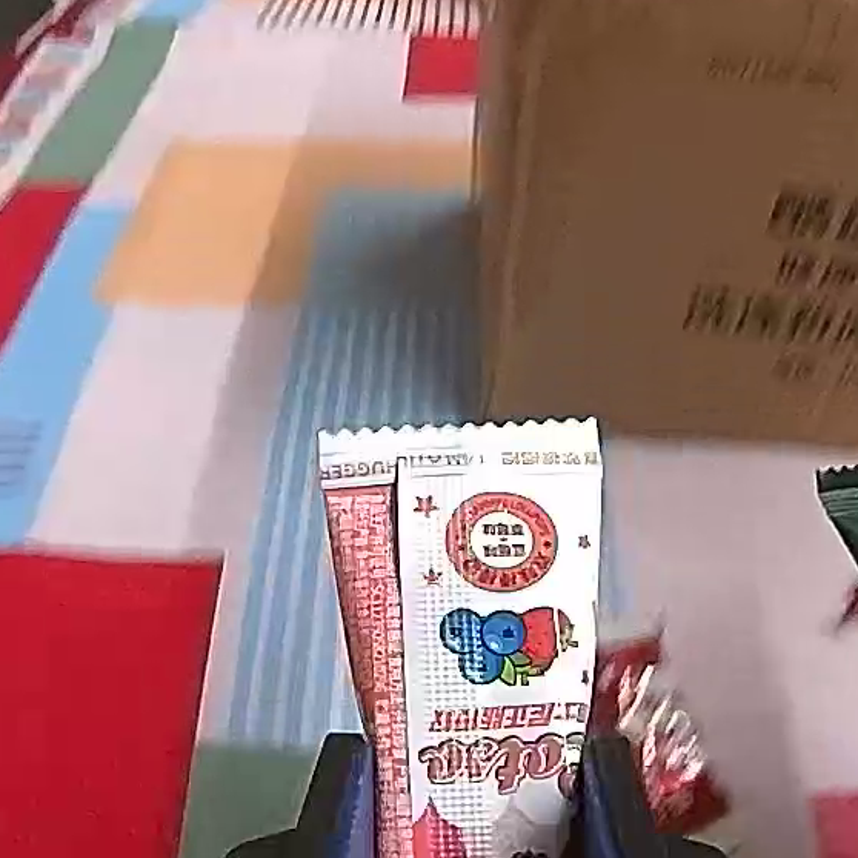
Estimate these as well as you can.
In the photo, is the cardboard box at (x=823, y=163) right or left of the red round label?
right
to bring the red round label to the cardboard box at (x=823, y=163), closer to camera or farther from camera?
farther
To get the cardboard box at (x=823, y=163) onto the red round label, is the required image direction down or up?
down
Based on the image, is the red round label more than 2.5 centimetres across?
no
